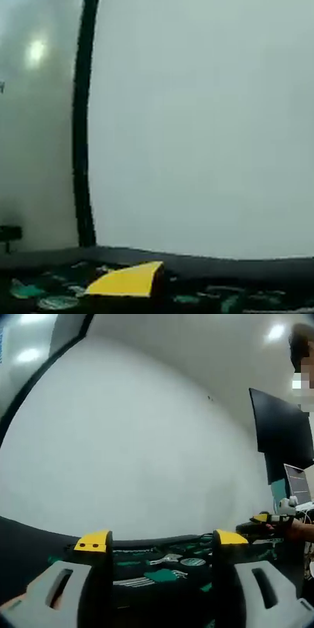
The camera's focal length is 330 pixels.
1. From this vantage point, how far off is the surface at x=40, y=268? Round it.
0.57 metres
2. In this picture, how far from the camera is the surface at x=242, y=5? Round it.
0.72 metres
3. Taking depth into account, what's the distance between the surface at x=300, y=127 and the surface at x=82, y=82? Round it.
0.92 metres
